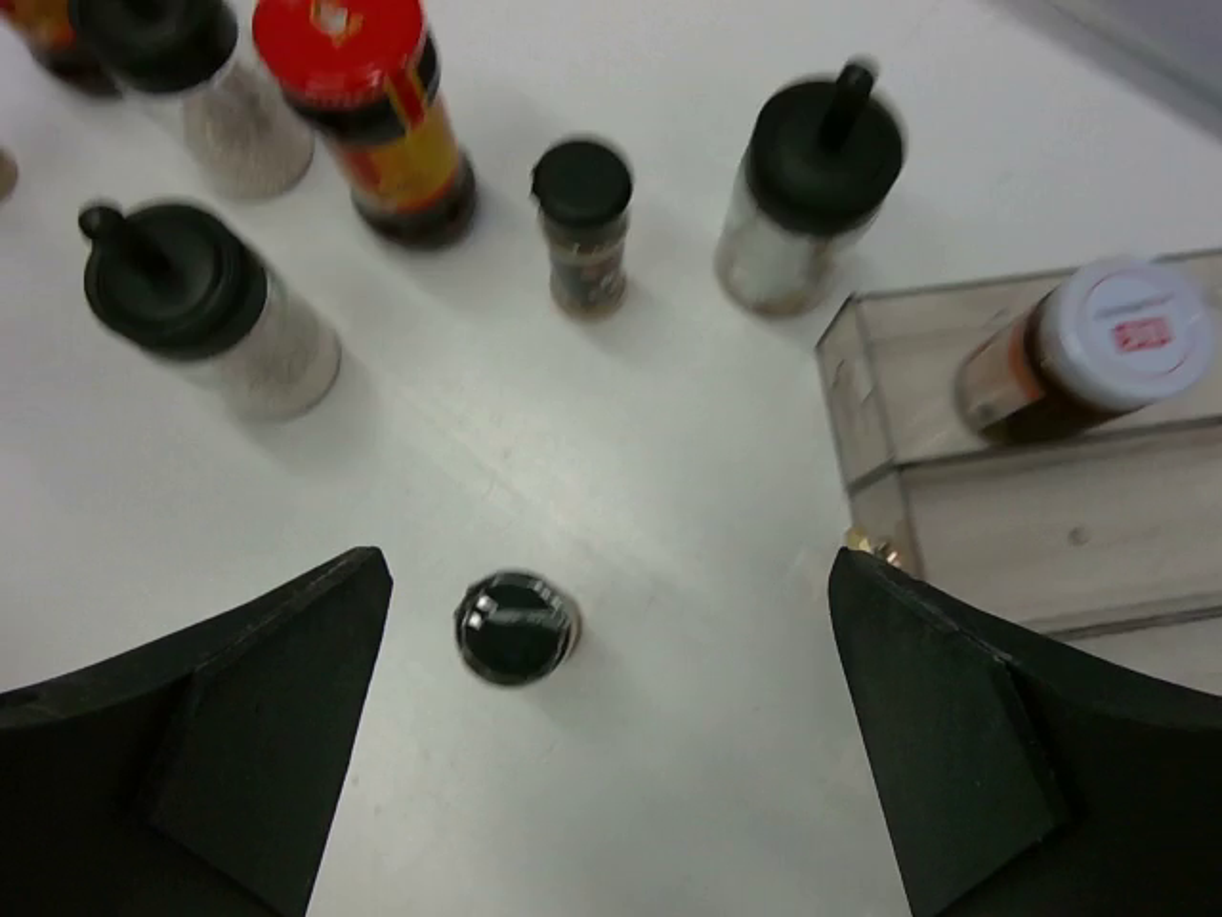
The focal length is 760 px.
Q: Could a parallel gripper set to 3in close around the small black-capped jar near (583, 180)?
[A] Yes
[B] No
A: [A] Yes
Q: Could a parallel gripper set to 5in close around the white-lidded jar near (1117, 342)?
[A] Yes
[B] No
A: [A] Yes
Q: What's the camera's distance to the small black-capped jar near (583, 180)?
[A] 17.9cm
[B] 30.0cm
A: [B] 30.0cm
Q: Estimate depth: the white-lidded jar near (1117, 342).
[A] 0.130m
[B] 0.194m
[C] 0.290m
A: [C] 0.290m
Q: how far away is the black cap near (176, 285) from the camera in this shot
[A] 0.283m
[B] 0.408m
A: [A] 0.283m
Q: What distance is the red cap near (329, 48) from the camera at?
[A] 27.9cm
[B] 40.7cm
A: [A] 27.9cm
